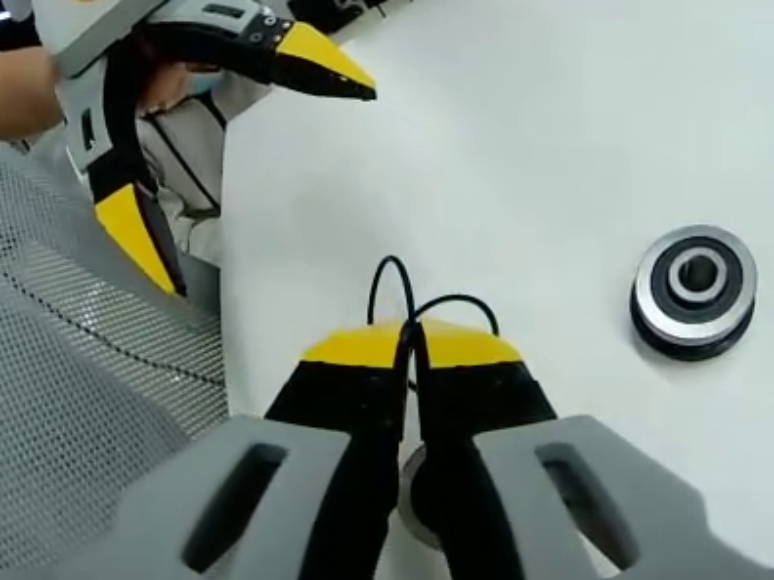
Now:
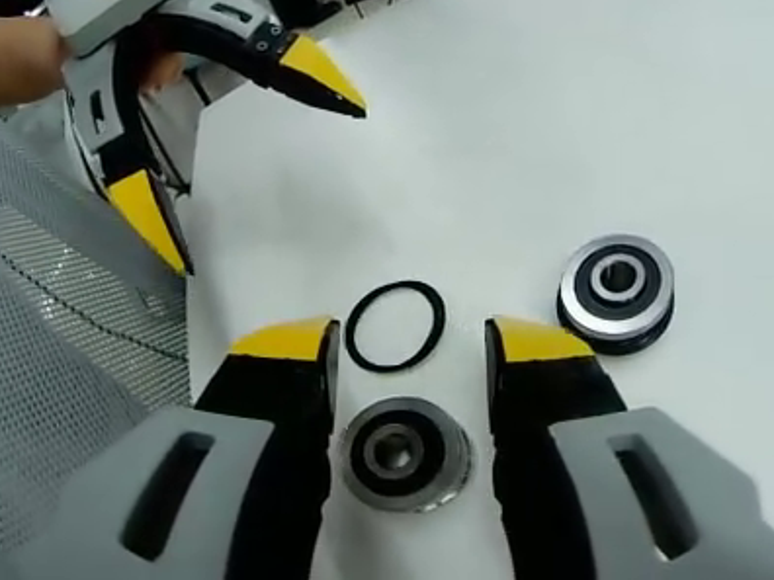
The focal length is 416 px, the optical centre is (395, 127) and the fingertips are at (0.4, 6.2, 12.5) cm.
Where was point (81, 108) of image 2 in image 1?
[72, 128]
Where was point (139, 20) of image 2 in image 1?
[130, 33]
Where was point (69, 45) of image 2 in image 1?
[60, 66]
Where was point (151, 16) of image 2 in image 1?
[141, 27]
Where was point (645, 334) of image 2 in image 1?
[727, 336]
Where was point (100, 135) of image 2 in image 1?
[90, 153]
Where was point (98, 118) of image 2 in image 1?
[89, 136]
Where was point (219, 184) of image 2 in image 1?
[242, 202]
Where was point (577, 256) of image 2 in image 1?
[651, 253]
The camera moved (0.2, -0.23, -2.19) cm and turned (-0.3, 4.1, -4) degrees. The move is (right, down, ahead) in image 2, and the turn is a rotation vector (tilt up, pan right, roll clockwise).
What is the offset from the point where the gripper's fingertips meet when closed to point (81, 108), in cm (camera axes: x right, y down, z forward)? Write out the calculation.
Same point in image 1: (72, 128)
Lens distortion: too large to triangulate
Depth by eye ≈ 15.8 cm
Right of the camera ≈ -15.1 cm
Down from the camera ≈ -0.9 cm
From the fingertips = (right, down, depth) − fingertips = (-15.1, -0.9, 15.8) − (0.4, 6.2, 12.5) = (-15.5, -7.1, 3.3) cm
Is that point where the fingertips would close? no
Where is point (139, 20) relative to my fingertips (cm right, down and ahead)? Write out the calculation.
Same point in image 1: (130, 33)
Lens distortion: too large to triangulate
Depth by eye ≈ 18.7 cm
Right of the camera ≈ -13.7 cm
Down from the camera ≈ -5.8 cm
From the fingertips = (right, down, depth) − fingertips = (-13.7, -5.8, 18.7) − (0.4, 6.2, 12.5) = (-14.1, -12.0, 6.2) cm
Is that point where the fingertips would close? no
